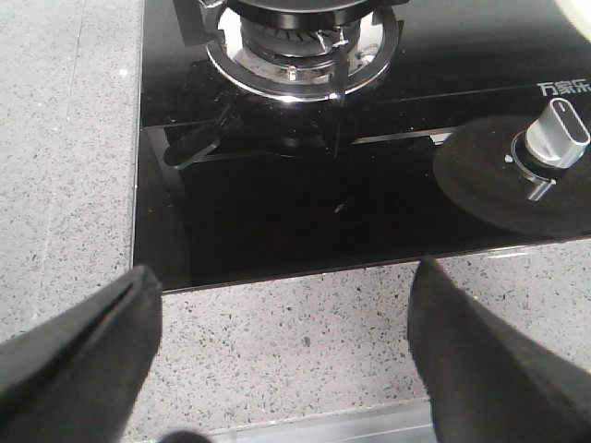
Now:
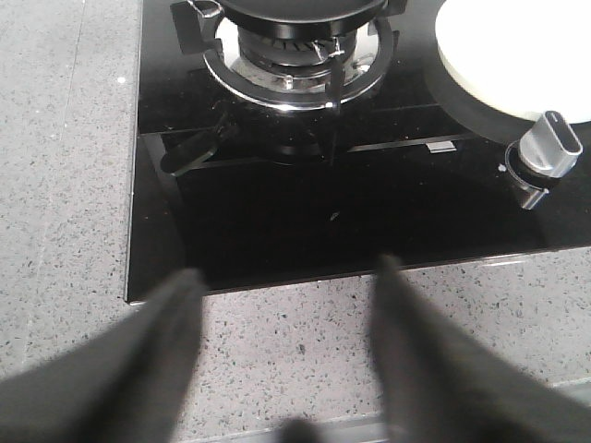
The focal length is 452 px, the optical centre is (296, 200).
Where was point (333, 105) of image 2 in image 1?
[337, 96]
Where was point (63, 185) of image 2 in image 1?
[66, 179]
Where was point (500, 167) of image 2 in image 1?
[507, 158]
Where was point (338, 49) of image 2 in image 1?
[342, 39]
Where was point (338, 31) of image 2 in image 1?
[342, 21]
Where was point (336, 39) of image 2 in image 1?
[340, 29]
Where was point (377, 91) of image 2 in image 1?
[382, 82]
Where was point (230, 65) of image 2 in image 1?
[233, 57]
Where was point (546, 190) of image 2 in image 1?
[553, 181]
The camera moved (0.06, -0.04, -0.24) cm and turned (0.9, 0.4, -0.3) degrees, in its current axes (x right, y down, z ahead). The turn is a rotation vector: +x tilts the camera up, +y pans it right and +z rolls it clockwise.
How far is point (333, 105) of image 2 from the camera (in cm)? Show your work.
Match in image 1: (337, 96)
Lens distortion: small
Without the rotation = (337, 96) rotated by (-0.9, -0.4, 0.3) degrees = (334, 104)
Shift in x = 334 - 333 = 1 px, too small to triangulate
Depth ≈ 38.3 cm
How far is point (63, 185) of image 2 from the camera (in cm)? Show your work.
Match in image 1: (66, 179)
Lens distortion: small
Without the rotation = (66, 179) rotated by (-0.9, -0.4, 0.3) degrees = (62, 185)
Shift in x = 62 - 63 = -1 px, too small to triangulate
Depth ≈ 34.6 cm
